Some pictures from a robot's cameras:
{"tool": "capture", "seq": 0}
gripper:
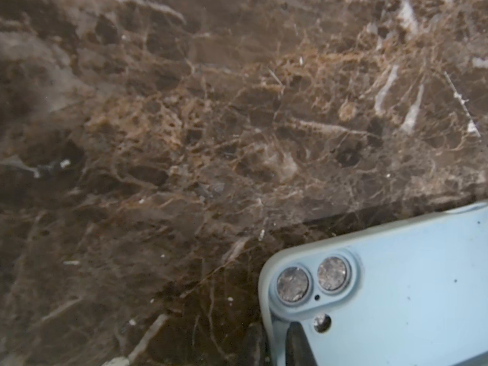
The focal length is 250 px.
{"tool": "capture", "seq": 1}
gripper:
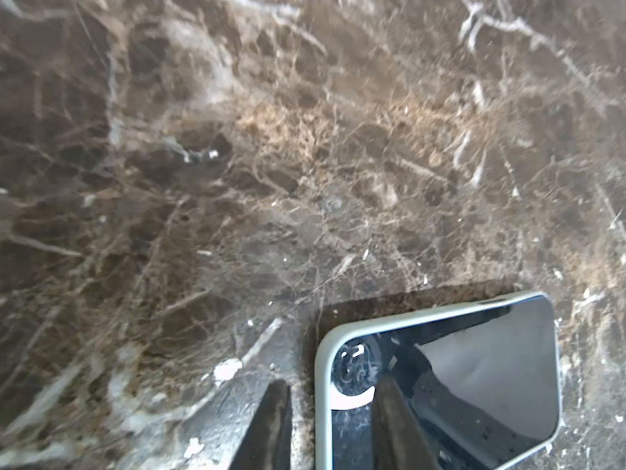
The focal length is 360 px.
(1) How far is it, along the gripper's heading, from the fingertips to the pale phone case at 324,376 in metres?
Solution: 0.029 m
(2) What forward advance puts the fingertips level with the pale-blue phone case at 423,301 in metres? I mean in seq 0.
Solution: 0.020 m
